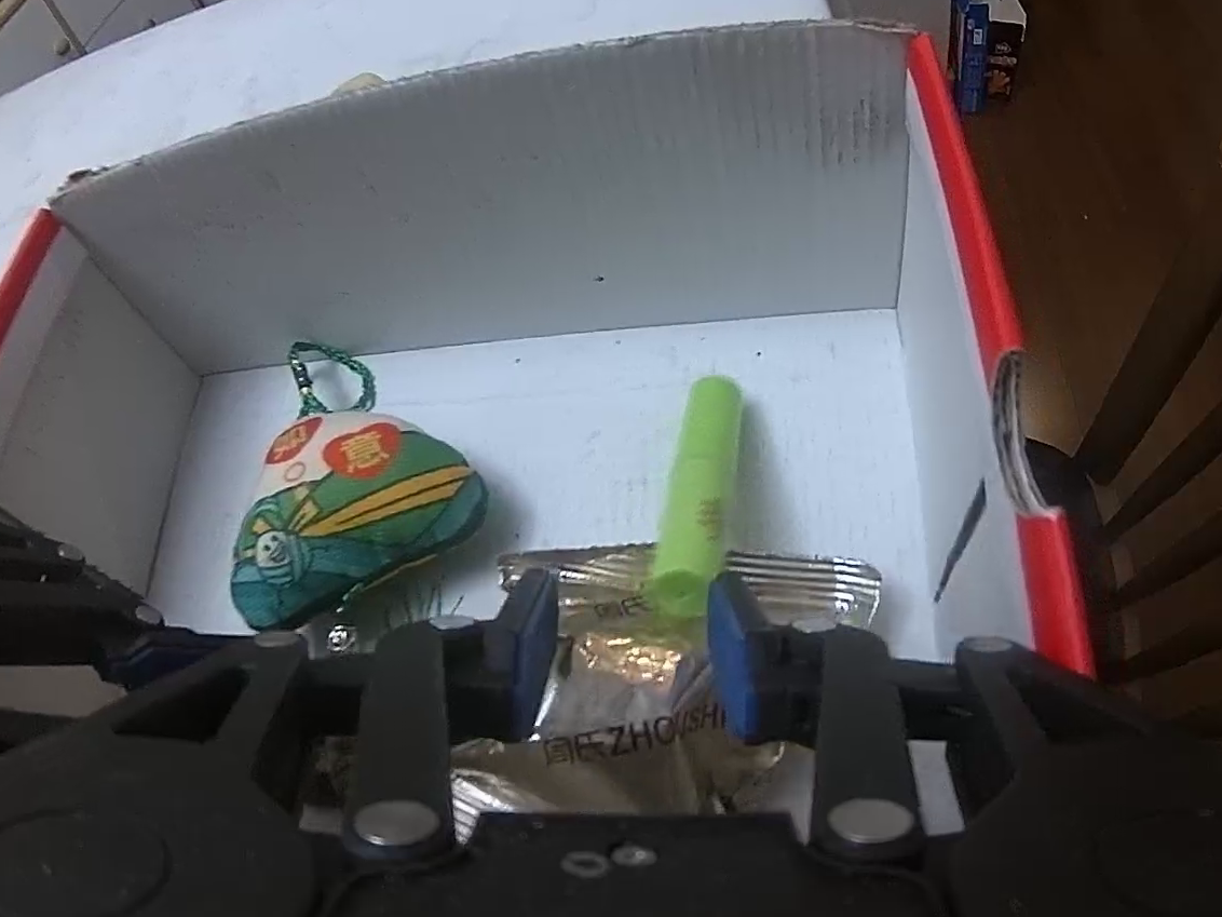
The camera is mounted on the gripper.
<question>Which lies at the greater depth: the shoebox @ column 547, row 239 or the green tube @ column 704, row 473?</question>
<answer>It would be the shoebox.</answer>
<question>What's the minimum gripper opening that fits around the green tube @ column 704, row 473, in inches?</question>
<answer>I'd put it at 0.6 in.</answer>
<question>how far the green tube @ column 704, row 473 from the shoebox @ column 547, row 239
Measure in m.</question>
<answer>Around 0.091 m, point to point.</answer>
